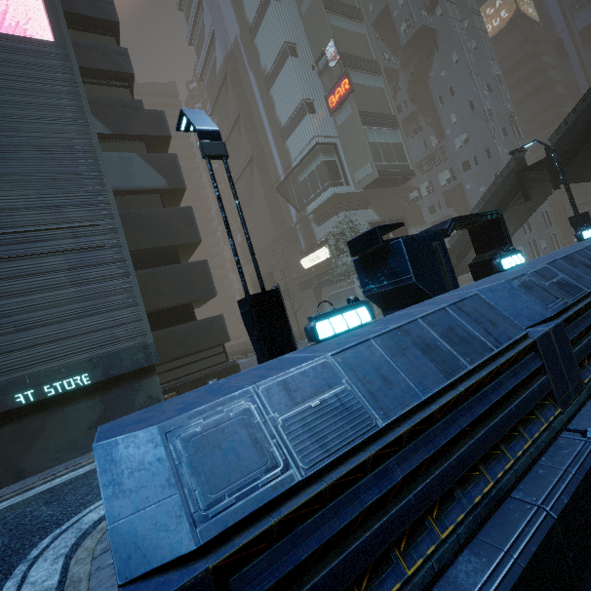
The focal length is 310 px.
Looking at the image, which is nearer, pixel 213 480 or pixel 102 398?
pixel 213 480

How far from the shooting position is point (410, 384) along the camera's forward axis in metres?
3.47

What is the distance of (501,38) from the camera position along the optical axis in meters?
54.8

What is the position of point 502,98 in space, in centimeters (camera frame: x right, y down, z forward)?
(2616, -2493, 3918)

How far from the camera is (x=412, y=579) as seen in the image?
9.12 feet

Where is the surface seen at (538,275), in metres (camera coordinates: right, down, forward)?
(4.83, -0.40, 6.18)

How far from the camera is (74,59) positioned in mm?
12187

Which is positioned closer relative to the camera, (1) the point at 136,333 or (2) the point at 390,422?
(2) the point at 390,422

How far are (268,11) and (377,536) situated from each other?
4179cm

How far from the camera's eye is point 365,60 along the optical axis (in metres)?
31.0

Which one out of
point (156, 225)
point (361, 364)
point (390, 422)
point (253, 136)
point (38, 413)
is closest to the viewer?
point (390, 422)

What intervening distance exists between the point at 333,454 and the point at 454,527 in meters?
1.69

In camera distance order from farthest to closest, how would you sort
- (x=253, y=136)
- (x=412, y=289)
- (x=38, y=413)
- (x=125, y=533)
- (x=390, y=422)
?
(x=253, y=136) → (x=38, y=413) → (x=412, y=289) → (x=390, y=422) → (x=125, y=533)

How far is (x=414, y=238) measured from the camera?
7.35 metres

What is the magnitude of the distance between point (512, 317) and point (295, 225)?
3167 centimetres

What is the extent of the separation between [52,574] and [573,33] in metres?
88.9

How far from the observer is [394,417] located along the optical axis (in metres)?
3.12

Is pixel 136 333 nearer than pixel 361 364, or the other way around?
pixel 361 364

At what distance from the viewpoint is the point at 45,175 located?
1112 centimetres

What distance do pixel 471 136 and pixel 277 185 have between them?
2384 cm

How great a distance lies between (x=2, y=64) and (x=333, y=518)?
17040 mm

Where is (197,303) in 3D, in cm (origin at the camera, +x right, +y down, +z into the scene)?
(-551, 47, 1757)

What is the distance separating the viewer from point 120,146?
52.3 ft
